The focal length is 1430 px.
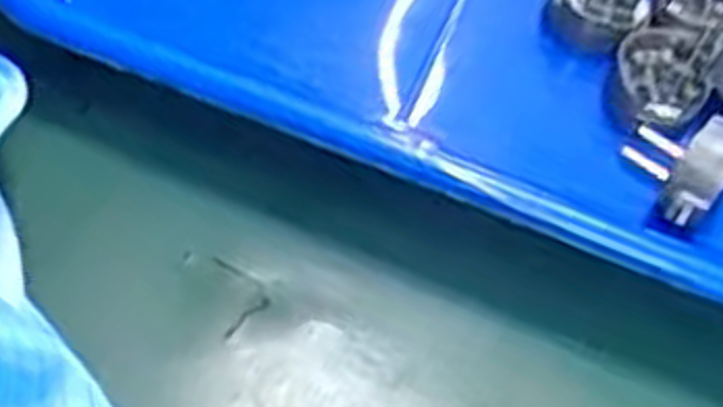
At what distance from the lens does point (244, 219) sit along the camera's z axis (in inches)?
15.06

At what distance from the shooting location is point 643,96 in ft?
1.369

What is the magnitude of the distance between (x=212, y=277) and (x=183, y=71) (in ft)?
0.175

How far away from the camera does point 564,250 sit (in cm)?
36.9

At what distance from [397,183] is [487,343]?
0.048m

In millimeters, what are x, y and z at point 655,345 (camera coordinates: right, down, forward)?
(75, 37, 375)

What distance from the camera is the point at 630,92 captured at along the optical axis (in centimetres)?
42.0

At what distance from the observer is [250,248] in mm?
376

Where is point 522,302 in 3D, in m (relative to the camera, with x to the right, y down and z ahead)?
(0.042, 0.026, 0.379)

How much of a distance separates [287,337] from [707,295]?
105 mm

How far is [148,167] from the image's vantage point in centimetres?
38.9

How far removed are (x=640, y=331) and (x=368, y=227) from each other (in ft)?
0.244

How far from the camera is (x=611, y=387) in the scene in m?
0.377

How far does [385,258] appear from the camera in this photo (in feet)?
1.258

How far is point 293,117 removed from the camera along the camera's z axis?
36.4 centimetres

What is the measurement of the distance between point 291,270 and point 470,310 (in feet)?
0.158

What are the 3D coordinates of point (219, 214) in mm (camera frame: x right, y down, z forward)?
(-38, 3, 383)

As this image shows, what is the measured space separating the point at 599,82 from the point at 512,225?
8.1 centimetres
